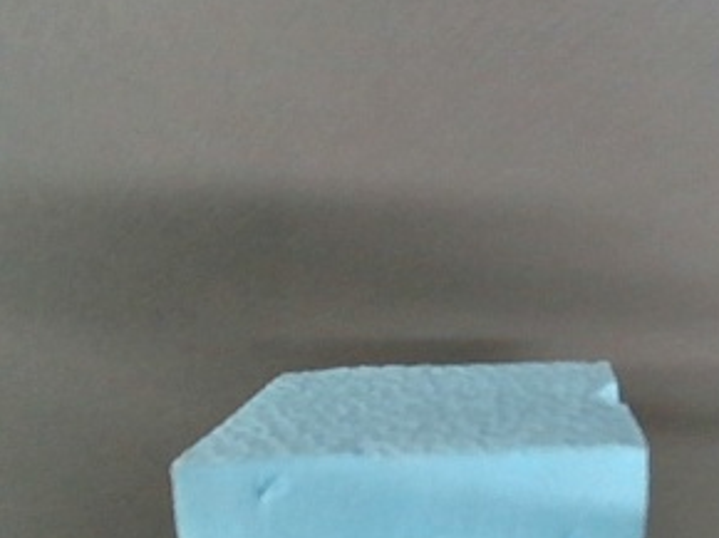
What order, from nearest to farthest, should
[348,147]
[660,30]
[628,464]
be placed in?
[628,464] → [660,30] → [348,147]

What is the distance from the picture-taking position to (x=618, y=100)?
0.206m

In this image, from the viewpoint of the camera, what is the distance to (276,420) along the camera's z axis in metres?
0.140

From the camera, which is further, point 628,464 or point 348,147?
point 348,147

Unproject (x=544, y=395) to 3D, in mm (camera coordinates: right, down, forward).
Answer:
(29, 20, 149)

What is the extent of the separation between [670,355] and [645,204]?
36 millimetres

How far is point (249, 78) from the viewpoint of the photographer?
223 millimetres

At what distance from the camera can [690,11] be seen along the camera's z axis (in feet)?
0.651

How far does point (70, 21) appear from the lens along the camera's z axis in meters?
0.230

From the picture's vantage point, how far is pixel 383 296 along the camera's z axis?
227mm

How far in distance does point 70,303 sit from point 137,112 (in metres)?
0.051

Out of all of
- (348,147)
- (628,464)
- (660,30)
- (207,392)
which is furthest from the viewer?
(207,392)

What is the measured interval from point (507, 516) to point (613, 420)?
22 millimetres

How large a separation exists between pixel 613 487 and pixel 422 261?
0.368 ft

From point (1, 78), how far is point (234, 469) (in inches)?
6.02

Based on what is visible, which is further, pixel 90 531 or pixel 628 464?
pixel 90 531

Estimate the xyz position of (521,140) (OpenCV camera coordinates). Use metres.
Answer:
(0.037, -0.029, 0.212)

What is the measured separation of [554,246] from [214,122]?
0.083 m

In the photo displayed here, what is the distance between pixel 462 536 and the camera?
0.119 meters

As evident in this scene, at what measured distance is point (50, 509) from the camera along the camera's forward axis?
0.259 m

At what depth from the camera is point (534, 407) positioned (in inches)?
5.49

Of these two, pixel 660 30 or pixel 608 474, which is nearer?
pixel 608 474

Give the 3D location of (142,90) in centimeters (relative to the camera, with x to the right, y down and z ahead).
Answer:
(-4.9, -4.1, 22.9)
